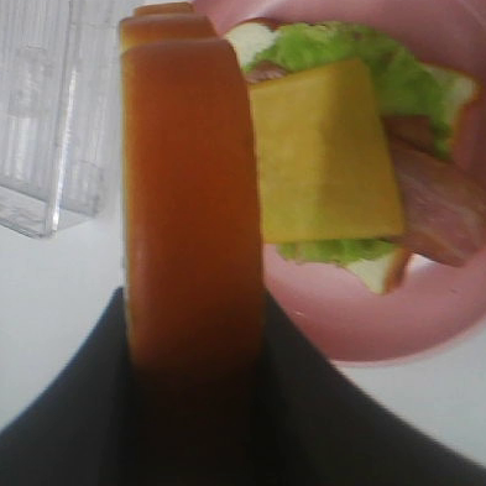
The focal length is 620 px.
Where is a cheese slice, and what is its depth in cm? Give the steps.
Pixel: (323, 161)
Edge pixels: (318, 67), (334, 238)
Span in pixels = √((334 − 318)² + (238 − 67)²) = 172 px
Actual span ≈ 7.8 cm
Distance from the camera = focal length × actual span ÷ span in pixels = 620 × 7.8 ÷ 172 = 28.1 cm
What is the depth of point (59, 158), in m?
0.420
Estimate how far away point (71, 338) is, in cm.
42.7
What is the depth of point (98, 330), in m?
0.097
